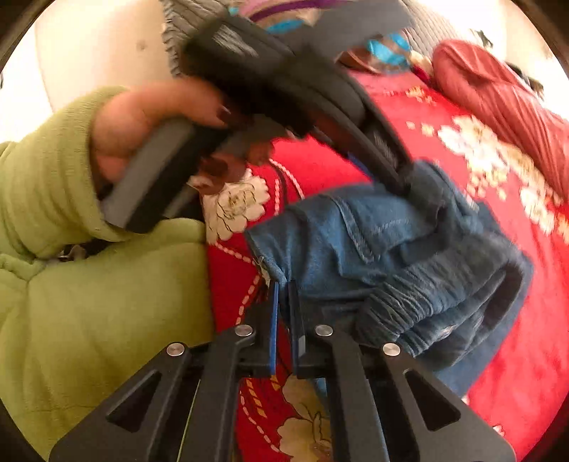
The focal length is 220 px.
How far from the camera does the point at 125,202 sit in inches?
3.99

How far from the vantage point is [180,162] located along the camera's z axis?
0.10 metres

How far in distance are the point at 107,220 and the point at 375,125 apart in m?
0.15

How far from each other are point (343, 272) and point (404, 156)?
0.07 m

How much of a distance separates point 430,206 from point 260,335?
0.13m

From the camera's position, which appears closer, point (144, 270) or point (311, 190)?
point (144, 270)

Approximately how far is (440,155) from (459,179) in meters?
0.06

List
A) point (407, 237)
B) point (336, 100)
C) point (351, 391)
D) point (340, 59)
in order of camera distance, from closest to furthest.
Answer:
point (351, 391) → point (336, 100) → point (407, 237) → point (340, 59)

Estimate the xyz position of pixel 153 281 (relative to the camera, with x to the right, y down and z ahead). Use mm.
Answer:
(-109, 40, 160)

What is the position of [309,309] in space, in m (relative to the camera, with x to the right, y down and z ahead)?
(0.012, 0.033, 0.092)

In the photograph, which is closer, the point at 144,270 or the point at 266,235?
the point at 266,235

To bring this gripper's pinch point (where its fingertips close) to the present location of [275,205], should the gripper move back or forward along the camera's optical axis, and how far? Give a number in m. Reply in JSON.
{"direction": "forward", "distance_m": 0.074}

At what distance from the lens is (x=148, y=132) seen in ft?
0.29

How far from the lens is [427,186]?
0.444 ft

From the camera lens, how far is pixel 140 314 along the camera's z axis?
0.449 feet

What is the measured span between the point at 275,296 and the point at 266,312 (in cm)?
1.2

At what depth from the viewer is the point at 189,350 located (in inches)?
2.56

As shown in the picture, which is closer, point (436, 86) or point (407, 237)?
point (407, 237)

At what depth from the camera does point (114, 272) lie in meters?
0.15

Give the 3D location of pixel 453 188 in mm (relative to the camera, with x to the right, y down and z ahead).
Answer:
(137, -37, 133)

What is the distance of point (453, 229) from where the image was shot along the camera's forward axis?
0.11m

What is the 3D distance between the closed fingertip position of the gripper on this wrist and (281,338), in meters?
0.03

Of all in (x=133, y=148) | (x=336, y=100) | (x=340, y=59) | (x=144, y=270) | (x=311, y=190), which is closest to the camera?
(x=336, y=100)

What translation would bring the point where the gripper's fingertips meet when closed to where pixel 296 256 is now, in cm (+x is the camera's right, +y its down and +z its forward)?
(0.6, -2.5, -1.3)

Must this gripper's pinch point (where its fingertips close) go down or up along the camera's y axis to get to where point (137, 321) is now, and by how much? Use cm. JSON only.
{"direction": "down", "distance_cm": 3.1}

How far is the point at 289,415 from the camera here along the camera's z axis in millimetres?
98

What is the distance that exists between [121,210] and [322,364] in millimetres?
129
